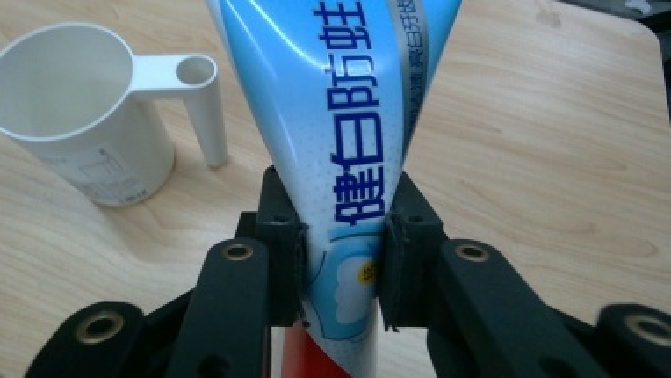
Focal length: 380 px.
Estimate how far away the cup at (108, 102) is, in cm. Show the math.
Physical size ≈ 9.2 cm
Opposite edges: (84, 191), (125, 42)
Size in pixels = √((125 − 84)² + (191 − 42)²) = 155 px
Depth = focal length × physical size ÷ size in pixels = 380 × 9.2 ÷ 155 = 22.6 cm
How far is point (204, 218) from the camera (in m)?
0.261
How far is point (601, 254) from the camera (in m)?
0.265
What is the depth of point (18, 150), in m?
0.280
